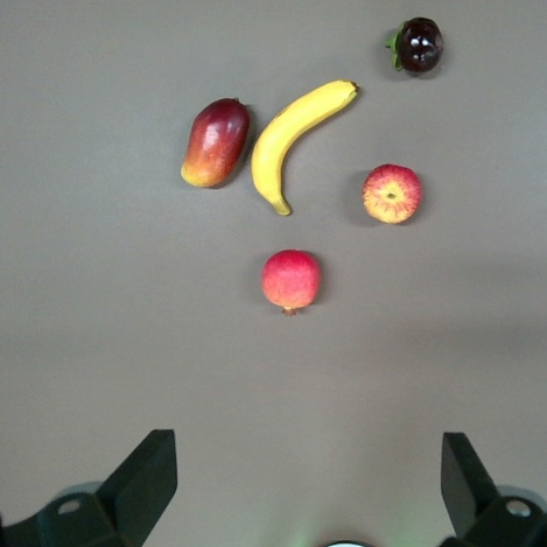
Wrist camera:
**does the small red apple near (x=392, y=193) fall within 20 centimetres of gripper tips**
No.

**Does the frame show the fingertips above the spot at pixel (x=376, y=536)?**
Yes.

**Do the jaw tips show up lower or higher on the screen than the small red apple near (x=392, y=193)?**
Lower.

